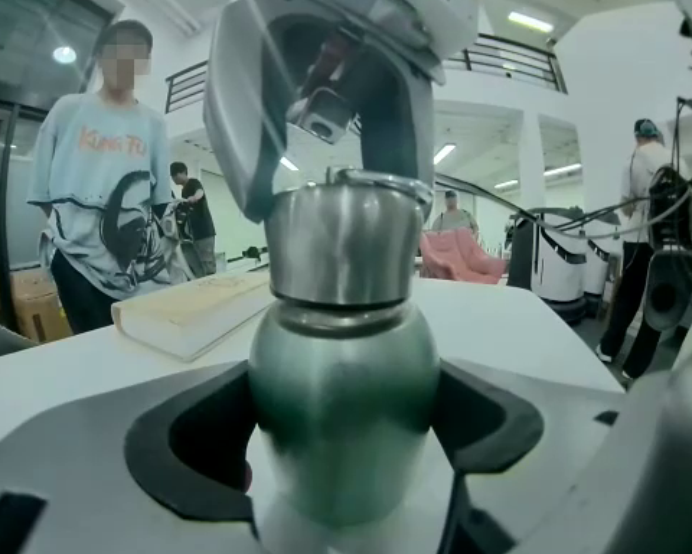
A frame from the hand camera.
Compare the spot at (500, 321) with the lid at (348, 230): which one is closer to the camera? Use a full sentence.
Answer: The spot at (500, 321) and the lid at (348, 230) differ in depth, and the closer of them is the lid at (348, 230).
Compare the spot at (343, 346) with the spot at (224, 227): which one is closer to the camera? Use a full sentence.
Answer: The spot at (343, 346) and the spot at (224, 227) differ in depth, and the closer of them is the spot at (343, 346).
Compare the spot at (166, 106) with the spot at (433, 371): which one is closer to the camera? Use a full sentence.
Answer: The spot at (166, 106) and the spot at (433, 371) differ in depth, and the closer of them is the spot at (433, 371).
Compare the spot at (297, 214) with the spot at (188, 308): which one is closer to the camera? Use a full sentence.
Answer: The spot at (297, 214) and the spot at (188, 308) differ in depth, and the closer of them is the spot at (297, 214).
Estimate, in the real 3D scene, the distance from the steel travel cup at (345, 381) to the spot at (166, 106). [cm] Use a full sentence.
Answer: The distance from the steel travel cup at (345, 381) to the spot at (166, 106) is 444.5 centimeters.
What's the distance to the steel travel cup at (345, 381) from the camera position (cm)? Use a full sentence.
Answer: The range from the camera to the steel travel cup at (345, 381) is 6.7 centimeters.
